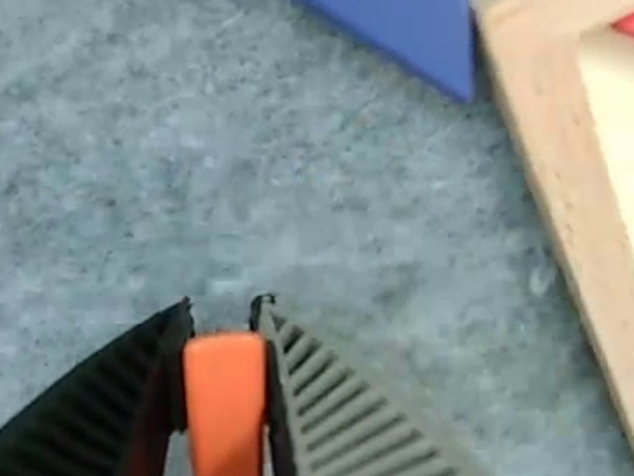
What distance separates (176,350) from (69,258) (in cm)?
2.2

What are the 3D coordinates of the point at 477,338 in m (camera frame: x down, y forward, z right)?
(0.017, 0.140, 0.027)

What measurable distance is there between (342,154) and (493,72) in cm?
2.4

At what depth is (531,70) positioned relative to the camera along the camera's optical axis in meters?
0.101

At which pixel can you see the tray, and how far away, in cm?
[594, 230], 11.8 cm

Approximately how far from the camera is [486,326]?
139 mm

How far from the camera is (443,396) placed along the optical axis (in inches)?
5.82

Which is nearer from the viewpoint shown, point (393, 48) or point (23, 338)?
point (393, 48)

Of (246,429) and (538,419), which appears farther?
(538,419)

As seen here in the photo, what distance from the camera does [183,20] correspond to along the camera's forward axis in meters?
0.100

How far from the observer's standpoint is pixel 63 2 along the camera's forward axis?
97 millimetres

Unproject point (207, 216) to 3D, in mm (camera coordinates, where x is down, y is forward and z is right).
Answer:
(-3, 118, -16)

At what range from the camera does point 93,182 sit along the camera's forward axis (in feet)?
0.369

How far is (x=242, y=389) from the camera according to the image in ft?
0.370

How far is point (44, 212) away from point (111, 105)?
0.068ft

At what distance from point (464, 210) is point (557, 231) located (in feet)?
0.045

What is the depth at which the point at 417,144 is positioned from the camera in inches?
4.54
